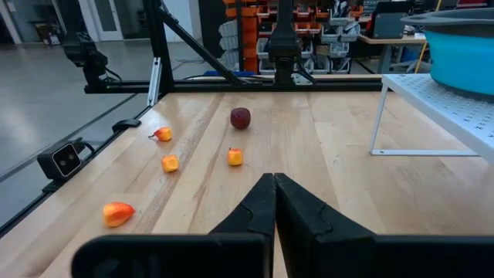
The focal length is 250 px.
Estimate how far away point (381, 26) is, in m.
2.06
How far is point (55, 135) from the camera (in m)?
2.46
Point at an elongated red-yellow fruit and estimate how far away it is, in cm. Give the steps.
Location: (119, 211)
Endpoints: (118, 202), (118, 225)
Size in pixels = 225 − 202 = 23 px
Actual size ≈ 2.8 cm
Depth = focal length × actual size ÷ size in pixels = 250 × 2.8 ÷ 23 = 30.4 cm
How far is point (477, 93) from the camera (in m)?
0.27
